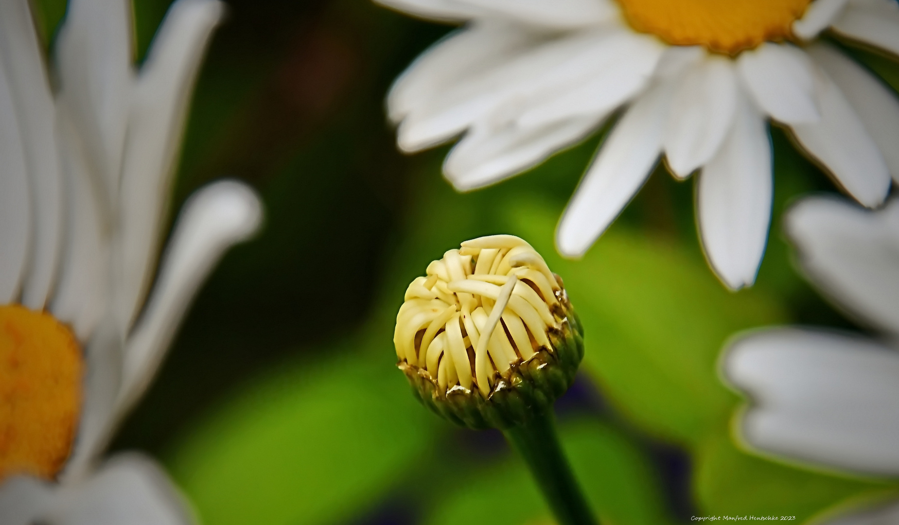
In camera coordinates, the blurred white petal located at <187, 272> has a depth of 7.7 centimetres.
